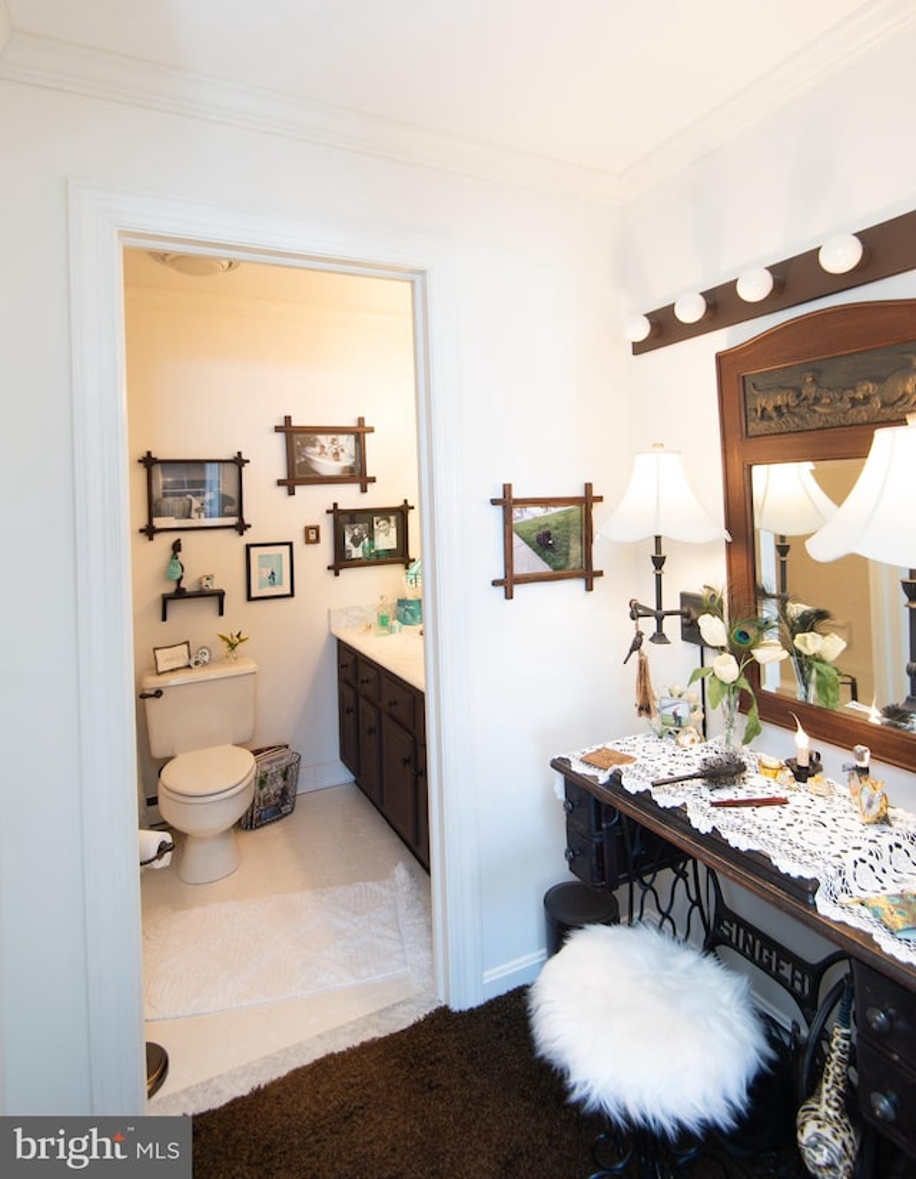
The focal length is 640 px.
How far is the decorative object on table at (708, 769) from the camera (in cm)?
155.6
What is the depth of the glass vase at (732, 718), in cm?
161.6
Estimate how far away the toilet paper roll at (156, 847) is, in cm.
222.5
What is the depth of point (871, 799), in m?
1.31
